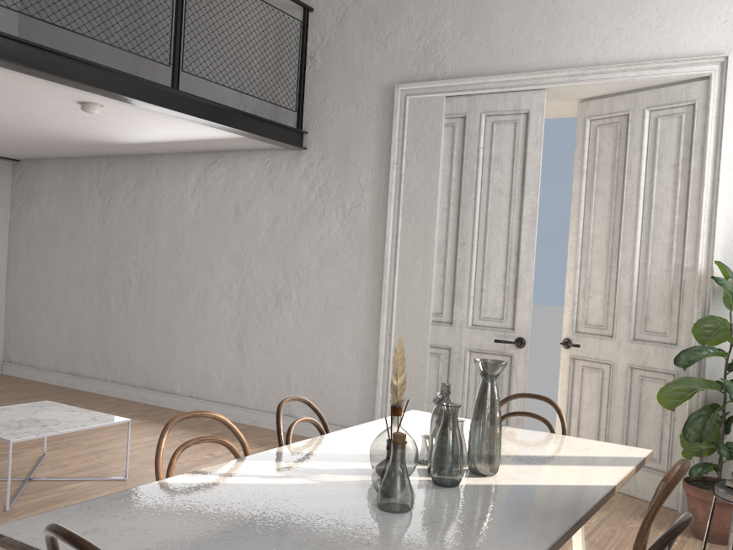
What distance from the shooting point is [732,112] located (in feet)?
15.6

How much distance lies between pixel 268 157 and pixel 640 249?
10.6 ft

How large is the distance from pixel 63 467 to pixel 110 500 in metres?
3.31

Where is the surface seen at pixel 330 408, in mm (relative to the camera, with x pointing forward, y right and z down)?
(6242, -301, 1117)

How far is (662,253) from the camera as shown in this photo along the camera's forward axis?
508cm

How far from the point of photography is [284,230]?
21.4 feet

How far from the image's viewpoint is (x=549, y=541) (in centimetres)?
190

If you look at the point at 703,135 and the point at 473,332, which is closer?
the point at 703,135

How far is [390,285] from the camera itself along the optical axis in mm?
5973

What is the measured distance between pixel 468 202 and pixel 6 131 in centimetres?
405

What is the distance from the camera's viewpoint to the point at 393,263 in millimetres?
5964

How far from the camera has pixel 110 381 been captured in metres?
7.62

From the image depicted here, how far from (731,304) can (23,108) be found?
4901 mm

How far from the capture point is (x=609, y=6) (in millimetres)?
5174

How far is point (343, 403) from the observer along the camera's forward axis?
618cm

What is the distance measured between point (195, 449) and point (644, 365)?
3.33 meters

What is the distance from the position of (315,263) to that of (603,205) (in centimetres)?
237

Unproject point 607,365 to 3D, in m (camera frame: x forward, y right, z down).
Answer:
(5.38, 1.72, 0.65)

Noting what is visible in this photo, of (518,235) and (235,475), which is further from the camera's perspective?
(518,235)

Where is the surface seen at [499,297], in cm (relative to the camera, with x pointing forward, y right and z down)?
(556, 98, 17)

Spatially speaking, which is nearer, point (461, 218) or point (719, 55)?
point (719, 55)

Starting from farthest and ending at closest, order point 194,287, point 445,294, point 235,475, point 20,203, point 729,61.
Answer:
1. point 20,203
2. point 194,287
3. point 445,294
4. point 729,61
5. point 235,475

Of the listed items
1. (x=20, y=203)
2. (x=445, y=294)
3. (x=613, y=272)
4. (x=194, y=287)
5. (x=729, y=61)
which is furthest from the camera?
(x=20, y=203)
